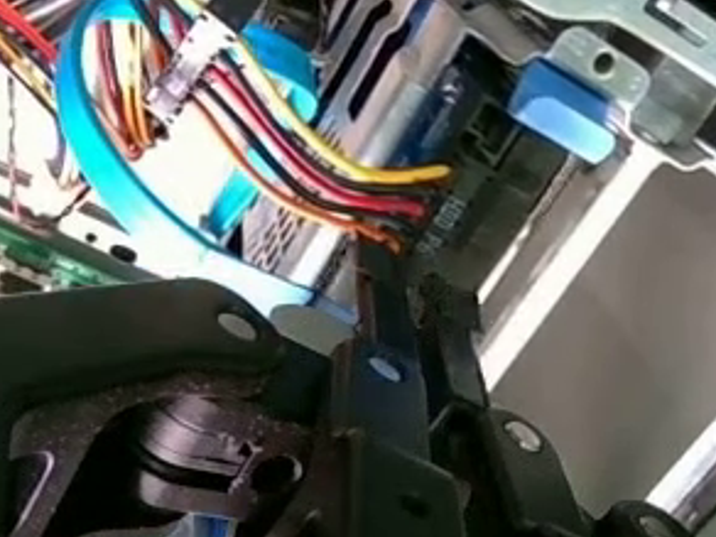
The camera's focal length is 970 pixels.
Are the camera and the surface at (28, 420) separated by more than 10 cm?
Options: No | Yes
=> No
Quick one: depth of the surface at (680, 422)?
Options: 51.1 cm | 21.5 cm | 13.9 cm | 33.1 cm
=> 21.5 cm
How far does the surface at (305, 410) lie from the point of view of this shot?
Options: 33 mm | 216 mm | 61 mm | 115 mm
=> 115 mm
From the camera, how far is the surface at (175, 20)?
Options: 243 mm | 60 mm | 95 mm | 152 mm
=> 152 mm
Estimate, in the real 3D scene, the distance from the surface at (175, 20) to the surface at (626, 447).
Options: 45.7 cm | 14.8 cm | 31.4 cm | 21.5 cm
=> 14.8 cm
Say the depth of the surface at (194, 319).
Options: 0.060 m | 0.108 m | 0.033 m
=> 0.108 m
